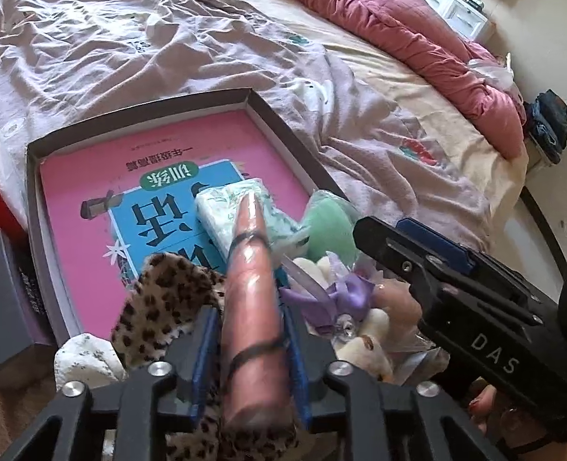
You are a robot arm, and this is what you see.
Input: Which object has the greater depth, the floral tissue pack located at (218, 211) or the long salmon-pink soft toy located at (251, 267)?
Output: The floral tissue pack.
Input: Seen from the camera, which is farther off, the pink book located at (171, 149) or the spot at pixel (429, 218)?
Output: The spot at pixel (429, 218).
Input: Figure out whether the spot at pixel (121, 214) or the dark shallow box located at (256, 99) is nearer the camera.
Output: The spot at pixel (121, 214).
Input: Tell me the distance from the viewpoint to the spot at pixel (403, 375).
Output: About 19 cm.
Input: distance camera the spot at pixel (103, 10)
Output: About 36 cm.
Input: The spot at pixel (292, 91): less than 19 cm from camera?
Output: No.
